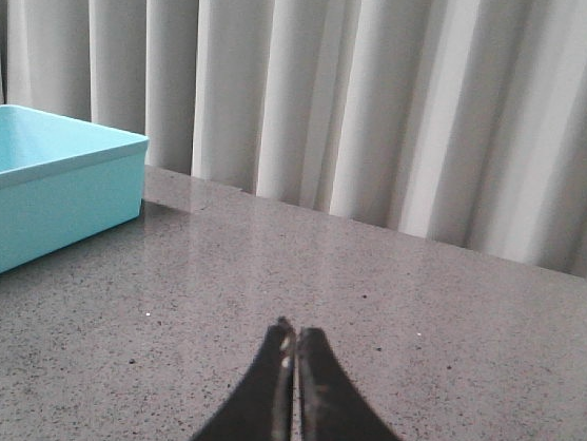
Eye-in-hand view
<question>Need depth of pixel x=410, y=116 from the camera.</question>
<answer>about 69.7 centimetres</answer>
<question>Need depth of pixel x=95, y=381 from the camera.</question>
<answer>about 37.2 centimetres</answer>
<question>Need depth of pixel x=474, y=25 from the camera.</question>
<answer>about 60.8 centimetres</answer>
